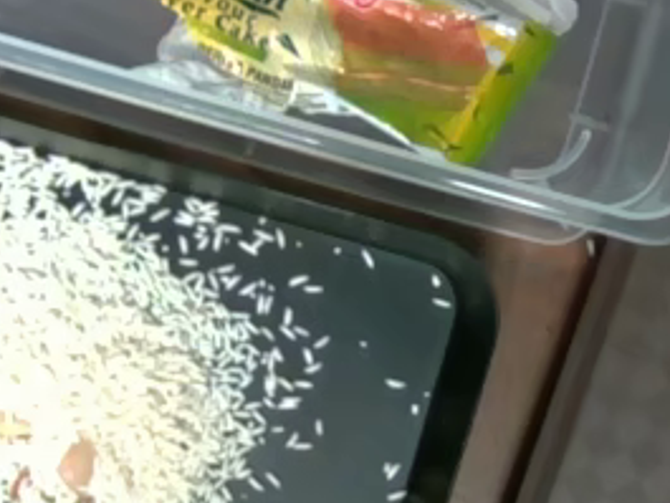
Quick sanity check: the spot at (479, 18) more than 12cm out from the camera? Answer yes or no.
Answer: Yes
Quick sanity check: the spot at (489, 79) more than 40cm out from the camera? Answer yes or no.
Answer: No
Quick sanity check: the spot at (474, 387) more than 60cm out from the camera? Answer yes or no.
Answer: No
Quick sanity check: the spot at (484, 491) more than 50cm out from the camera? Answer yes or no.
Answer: No
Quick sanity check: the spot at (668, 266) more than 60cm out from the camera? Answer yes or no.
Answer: No
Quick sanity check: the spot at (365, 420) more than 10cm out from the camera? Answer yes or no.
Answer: Yes
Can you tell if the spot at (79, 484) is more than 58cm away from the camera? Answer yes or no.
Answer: No
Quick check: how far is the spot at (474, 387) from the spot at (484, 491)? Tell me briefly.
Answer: Around 3.8cm, point to point.
